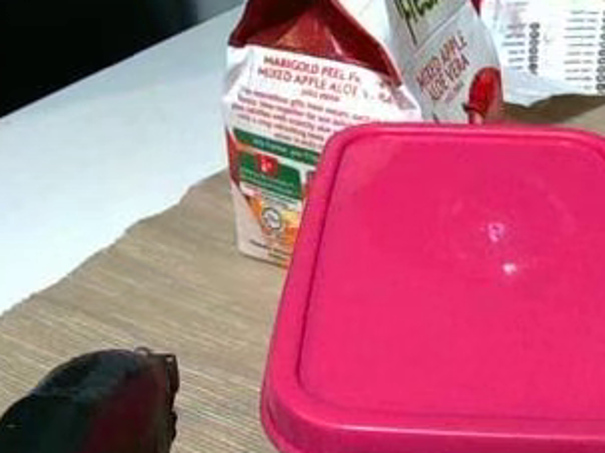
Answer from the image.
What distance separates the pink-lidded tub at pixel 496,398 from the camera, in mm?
~99 millimeters
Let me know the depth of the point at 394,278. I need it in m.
~0.124 meters
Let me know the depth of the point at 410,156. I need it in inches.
~6.3 inches
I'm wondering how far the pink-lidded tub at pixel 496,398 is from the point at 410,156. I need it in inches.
~2.8 inches
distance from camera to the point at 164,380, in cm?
~9.5 centimeters
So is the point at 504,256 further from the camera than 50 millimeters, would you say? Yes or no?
Yes
